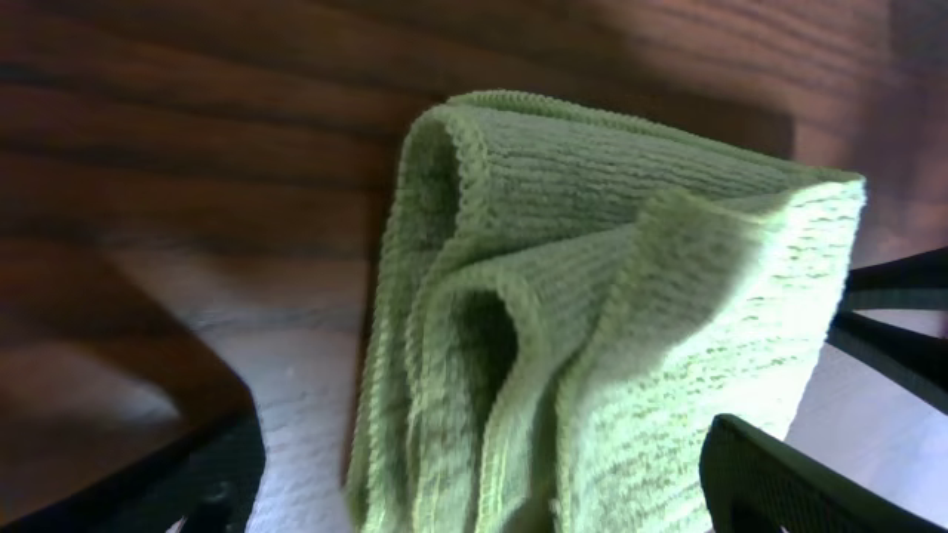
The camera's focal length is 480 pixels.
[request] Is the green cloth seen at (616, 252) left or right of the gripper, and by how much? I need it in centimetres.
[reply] 2.5 centimetres to the right
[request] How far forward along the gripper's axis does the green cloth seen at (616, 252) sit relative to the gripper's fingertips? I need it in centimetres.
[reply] 0.6 centimetres
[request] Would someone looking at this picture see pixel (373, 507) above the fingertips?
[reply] no
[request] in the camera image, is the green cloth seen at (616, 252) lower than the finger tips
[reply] no
